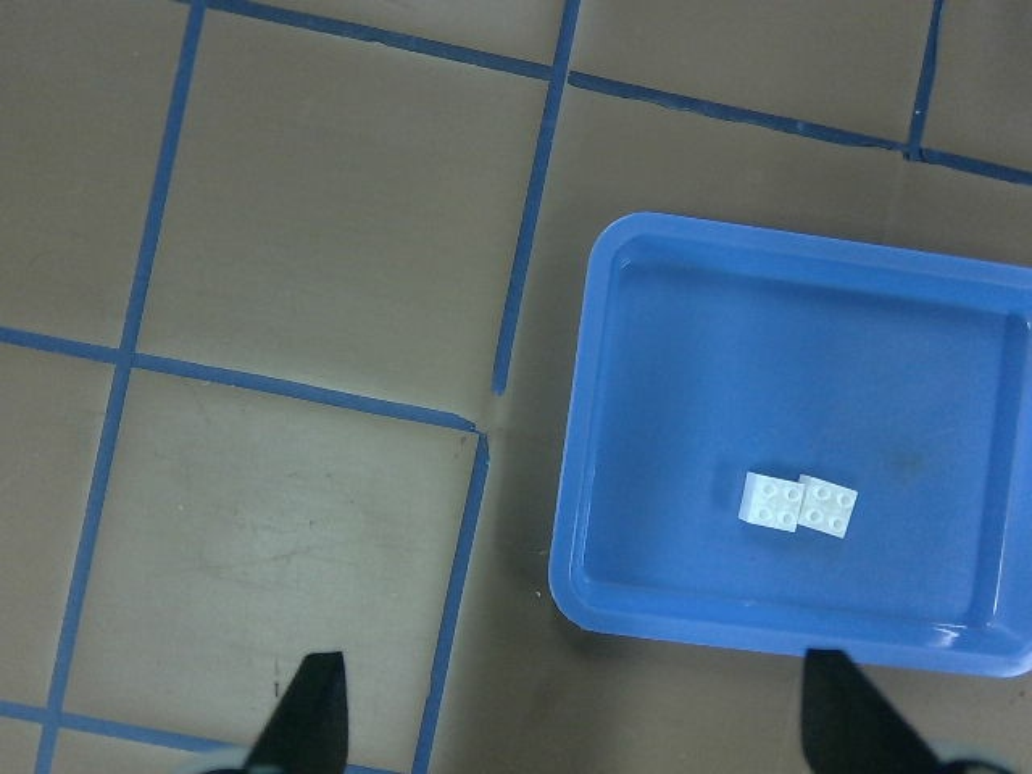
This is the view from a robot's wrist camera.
Seen from the camera, the white block at <771, 500> lies at a depth of 481 mm.
The white block at <771, 500> is roughly 36 mm across.
